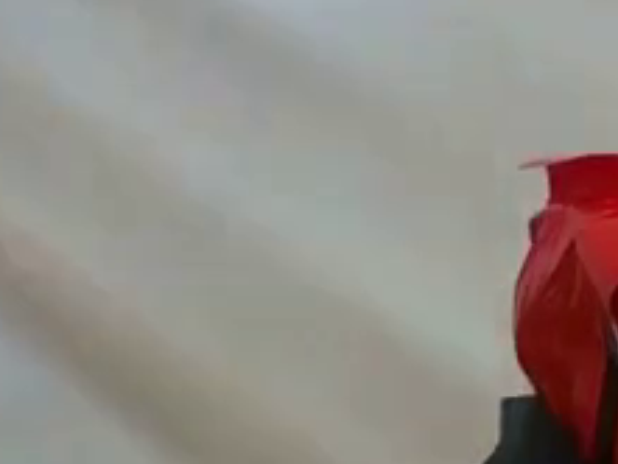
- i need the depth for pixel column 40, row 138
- Around 29.1 cm
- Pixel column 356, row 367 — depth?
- Around 23.7 cm
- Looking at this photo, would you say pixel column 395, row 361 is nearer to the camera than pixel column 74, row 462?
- Yes
